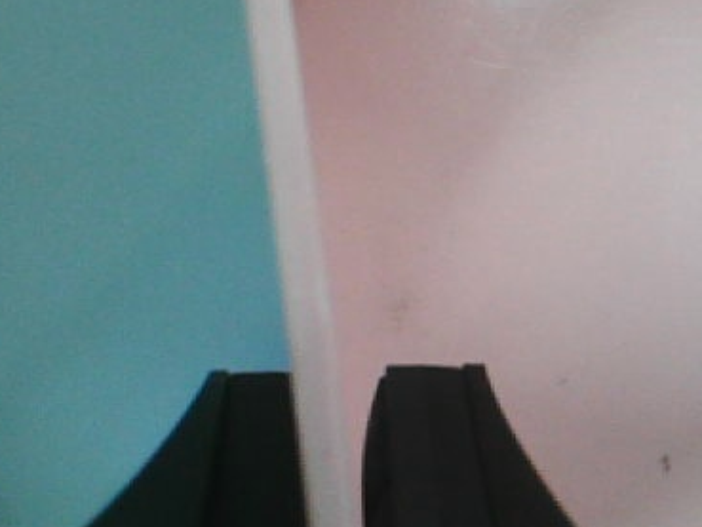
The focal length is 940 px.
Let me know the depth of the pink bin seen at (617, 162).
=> 18 centimeters
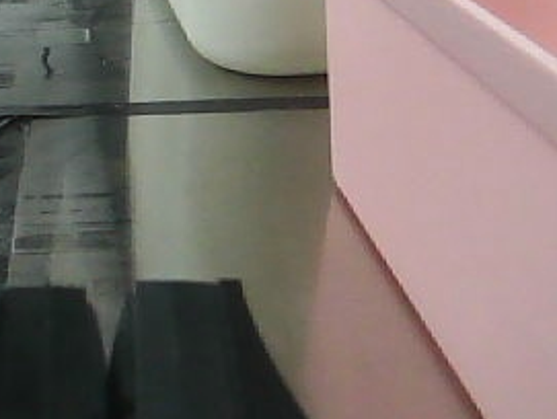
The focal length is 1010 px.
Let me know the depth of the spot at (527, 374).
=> 23 centimeters
